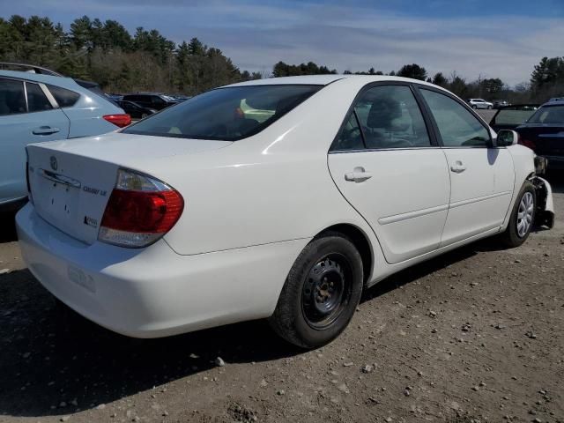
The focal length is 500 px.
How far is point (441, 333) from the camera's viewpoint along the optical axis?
3.15 metres

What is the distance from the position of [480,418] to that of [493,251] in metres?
2.79

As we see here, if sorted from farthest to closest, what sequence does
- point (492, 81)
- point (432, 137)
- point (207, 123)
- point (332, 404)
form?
point (492, 81) > point (432, 137) > point (207, 123) > point (332, 404)

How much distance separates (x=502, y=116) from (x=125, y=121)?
7.34 m

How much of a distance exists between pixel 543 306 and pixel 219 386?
244cm

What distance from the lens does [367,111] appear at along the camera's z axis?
3.20 meters

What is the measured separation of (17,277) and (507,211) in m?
4.19

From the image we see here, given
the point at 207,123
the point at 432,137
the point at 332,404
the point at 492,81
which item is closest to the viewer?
the point at 332,404

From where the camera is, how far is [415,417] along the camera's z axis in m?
2.33

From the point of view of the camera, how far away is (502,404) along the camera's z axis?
2.43 m

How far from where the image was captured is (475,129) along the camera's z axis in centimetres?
420

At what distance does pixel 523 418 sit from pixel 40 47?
77199mm

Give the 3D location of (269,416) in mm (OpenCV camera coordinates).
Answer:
(-60, 959, 2324)

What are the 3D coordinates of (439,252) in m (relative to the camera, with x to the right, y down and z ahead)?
(1.19, 0.31, 3.77)

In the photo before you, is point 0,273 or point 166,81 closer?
point 0,273

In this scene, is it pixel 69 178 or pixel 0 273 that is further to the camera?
pixel 0 273

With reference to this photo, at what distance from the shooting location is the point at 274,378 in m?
2.63

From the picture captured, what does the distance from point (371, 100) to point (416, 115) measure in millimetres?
521

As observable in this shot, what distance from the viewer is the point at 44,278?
105 inches

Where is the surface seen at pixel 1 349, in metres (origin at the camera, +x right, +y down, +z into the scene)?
(-1.62, 0.79, 2.86)

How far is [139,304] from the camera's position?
2.14 metres

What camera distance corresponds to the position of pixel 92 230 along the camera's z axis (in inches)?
91.5

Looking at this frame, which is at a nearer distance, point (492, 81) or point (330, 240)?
point (330, 240)
